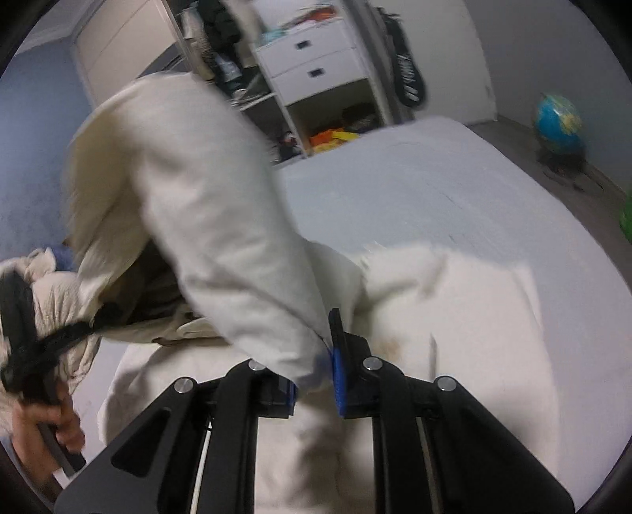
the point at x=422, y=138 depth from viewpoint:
0.55 metres.
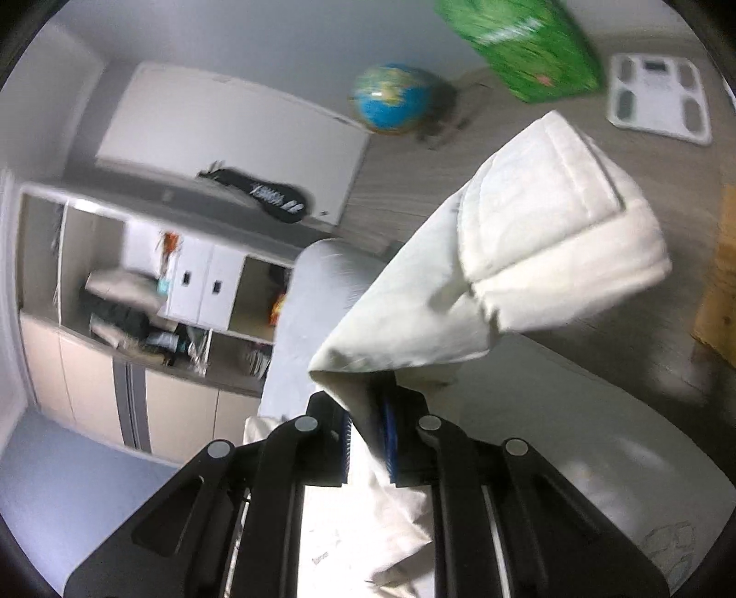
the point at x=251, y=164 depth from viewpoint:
1.60 metres.
